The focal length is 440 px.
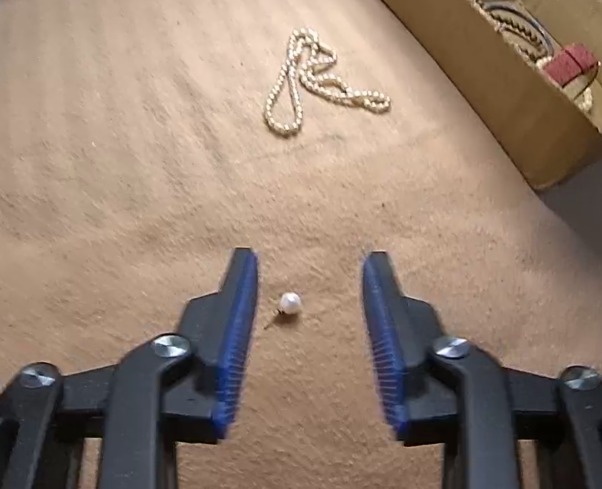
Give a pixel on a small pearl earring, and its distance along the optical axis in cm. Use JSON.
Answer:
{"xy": [288, 305], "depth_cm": 18.3}

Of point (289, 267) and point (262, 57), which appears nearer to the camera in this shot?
point (289, 267)

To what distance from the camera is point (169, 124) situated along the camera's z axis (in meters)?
0.213

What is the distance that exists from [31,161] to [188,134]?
84mm

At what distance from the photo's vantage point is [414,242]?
0.696 ft

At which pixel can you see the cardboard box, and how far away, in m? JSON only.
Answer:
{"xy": [507, 100], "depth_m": 0.225}

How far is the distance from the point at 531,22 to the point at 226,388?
39.3 centimetres

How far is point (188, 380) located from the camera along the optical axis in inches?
3.05

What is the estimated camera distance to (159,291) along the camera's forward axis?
0.589ft

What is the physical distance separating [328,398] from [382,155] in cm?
12.8

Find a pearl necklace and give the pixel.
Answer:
(313, 82)

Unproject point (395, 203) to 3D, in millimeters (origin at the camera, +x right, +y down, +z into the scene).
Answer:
(47, -20, 218)

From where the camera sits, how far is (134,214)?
190 mm

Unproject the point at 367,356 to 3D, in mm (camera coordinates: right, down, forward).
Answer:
(28, 49, 185)

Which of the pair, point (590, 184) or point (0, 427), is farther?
point (590, 184)

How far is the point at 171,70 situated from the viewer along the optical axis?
0.747 ft

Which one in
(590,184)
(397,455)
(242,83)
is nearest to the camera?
(397,455)

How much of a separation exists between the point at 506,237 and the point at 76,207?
219 millimetres

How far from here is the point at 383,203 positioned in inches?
8.54

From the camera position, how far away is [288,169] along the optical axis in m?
0.216
